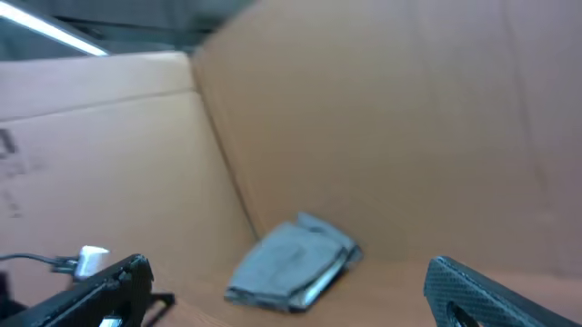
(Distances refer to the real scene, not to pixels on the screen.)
pixel (49, 224) → pixel (227, 91) length ... 647mm
distance pixel (359, 213) to pixel (326, 193) ... 108mm
dist pixel (519, 274) to pixel (353, 313) ... 315mm
pixel (471, 262) distance from viewpoint ... 601mm
pixel (359, 213) depth ... 766mm
pixel (49, 224)/pixel (353, 313) farther from lens ... pixel (49, 224)
depth reading for pixel (326, 193) ... 826mm
camera-to-pixel (519, 274) distance ... 540mm
